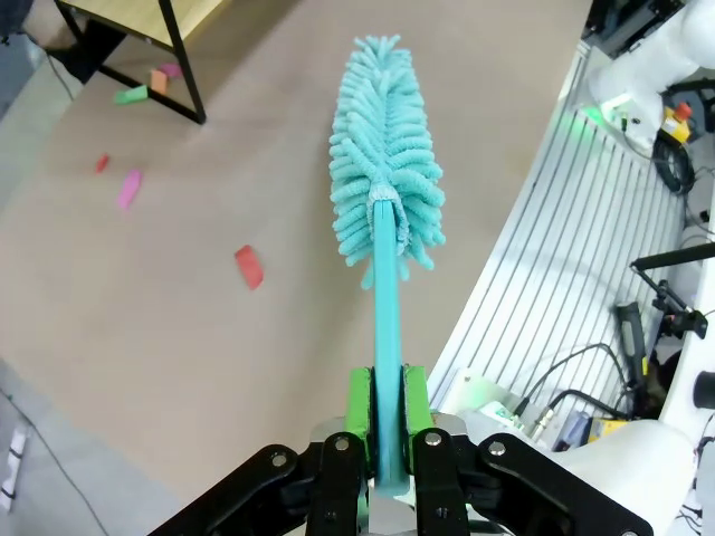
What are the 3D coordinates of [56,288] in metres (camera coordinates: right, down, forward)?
(-0.377, 0.016, 0.399)

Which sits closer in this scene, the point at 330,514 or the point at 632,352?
the point at 330,514

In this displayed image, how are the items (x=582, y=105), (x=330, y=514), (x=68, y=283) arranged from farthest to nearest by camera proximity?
(x=582, y=105) → (x=68, y=283) → (x=330, y=514)

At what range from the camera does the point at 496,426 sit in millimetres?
540

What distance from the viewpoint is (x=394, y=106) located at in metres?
0.232

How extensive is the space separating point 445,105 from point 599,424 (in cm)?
61.7

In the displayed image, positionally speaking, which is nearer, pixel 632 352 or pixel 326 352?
pixel 326 352

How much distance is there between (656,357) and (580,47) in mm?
743

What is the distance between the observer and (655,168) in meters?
0.774

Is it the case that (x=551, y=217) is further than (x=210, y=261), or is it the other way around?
(x=551, y=217)

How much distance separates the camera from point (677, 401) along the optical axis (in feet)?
1.965

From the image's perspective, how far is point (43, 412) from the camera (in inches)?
41.71

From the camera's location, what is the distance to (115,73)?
434mm

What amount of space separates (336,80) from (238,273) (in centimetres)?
27.7

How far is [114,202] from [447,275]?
420mm

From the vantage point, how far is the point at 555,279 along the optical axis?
0.683m

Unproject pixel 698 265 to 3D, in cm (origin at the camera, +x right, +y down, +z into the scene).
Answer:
(76.1, -2.3, 69.3)

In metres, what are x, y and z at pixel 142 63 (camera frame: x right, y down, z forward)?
(-0.301, -0.290, 0.444)

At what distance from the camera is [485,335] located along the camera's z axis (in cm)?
64.6

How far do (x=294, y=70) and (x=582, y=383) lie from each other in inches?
28.25

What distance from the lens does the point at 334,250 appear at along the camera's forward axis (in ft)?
1.539

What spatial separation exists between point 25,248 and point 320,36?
1.606 ft

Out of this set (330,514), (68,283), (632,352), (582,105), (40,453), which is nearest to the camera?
(330,514)
